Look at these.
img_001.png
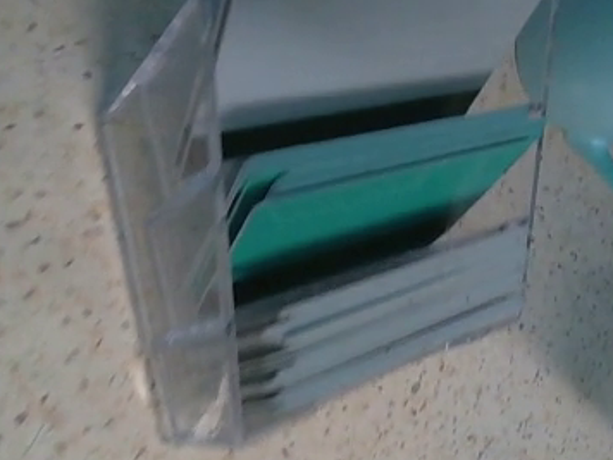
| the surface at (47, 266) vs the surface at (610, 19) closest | surface at (47, 266) |
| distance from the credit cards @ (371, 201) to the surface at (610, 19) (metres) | 0.120 |
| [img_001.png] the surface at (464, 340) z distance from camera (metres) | 0.174 |
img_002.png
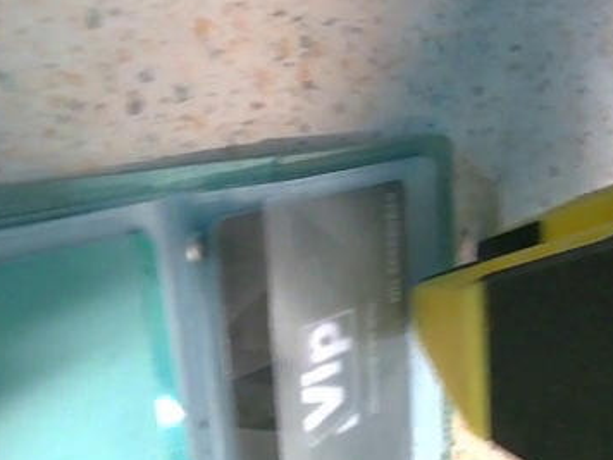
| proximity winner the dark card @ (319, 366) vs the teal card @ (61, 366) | teal card |
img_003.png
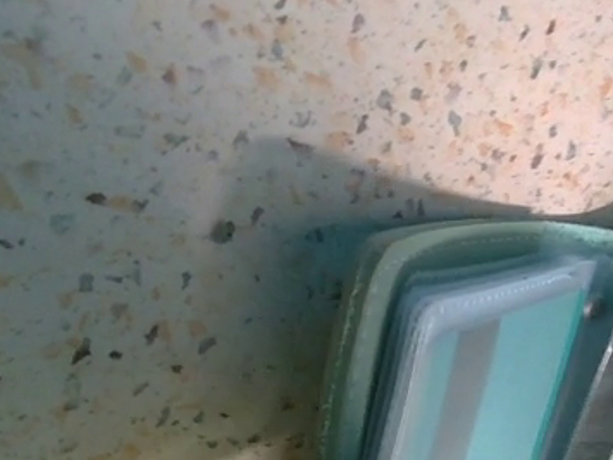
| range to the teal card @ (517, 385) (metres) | 0.117 |
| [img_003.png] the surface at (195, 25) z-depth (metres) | 0.079 |
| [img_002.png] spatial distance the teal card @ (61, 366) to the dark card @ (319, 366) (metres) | 0.059 |
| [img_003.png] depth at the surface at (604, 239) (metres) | 0.126 |
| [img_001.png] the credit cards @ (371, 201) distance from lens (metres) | 0.154 |
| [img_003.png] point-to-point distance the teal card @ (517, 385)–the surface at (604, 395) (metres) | 0.021 |
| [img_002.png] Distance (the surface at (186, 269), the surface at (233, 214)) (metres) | 0.015 |
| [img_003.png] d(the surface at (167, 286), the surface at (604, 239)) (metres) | 0.085 |
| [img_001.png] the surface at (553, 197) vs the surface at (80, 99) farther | surface at (553, 197) |
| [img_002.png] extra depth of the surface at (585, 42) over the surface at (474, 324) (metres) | 0.086 |
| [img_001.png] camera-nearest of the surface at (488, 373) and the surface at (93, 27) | surface at (93, 27) |
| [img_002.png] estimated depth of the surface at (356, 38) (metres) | 0.160 |
